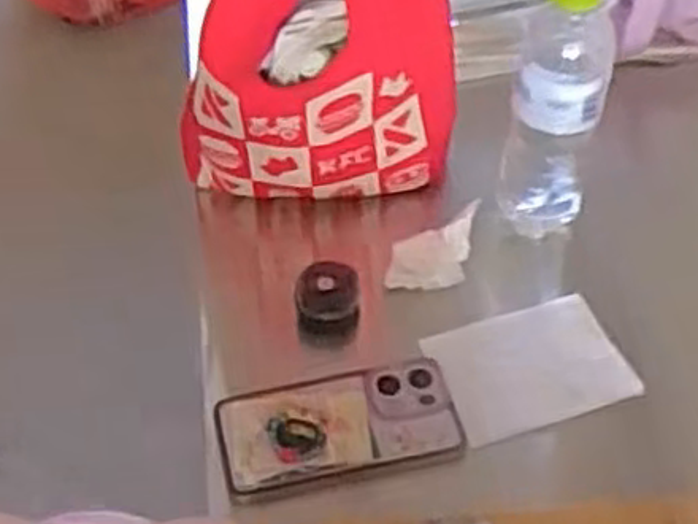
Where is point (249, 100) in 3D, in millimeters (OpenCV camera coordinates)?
(-72, -117, 769)

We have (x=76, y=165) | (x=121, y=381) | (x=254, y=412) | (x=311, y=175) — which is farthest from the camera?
(x=76, y=165)

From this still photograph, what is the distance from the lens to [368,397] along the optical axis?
2.492 ft

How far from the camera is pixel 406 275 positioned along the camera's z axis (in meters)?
0.813

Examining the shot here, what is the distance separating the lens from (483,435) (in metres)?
0.751

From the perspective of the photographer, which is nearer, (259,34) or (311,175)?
(259,34)

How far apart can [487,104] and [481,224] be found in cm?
16.8

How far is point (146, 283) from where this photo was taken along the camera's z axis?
1.407 meters

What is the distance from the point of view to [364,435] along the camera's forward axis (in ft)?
2.401

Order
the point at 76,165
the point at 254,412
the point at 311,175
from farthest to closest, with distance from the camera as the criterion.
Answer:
the point at 76,165, the point at 311,175, the point at 254,412

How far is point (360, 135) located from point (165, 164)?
837mm

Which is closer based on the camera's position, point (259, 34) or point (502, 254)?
point (259, 34)

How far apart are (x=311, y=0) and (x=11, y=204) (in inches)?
36.85

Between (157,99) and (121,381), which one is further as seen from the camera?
(157,99)

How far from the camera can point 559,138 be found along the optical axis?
0.798 meters

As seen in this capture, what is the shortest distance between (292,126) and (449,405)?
9.06 inches

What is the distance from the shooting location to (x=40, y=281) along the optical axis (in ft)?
4.691

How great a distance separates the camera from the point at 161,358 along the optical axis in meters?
1.403

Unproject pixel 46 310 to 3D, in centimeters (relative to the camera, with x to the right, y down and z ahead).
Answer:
(-40.2, 6.5, 140.0)

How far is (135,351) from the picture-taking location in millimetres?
1400

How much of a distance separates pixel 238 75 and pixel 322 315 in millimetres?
186

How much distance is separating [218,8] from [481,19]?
13.48 inches

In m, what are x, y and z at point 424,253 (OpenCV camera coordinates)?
(0.056, -0.007, 0.813)
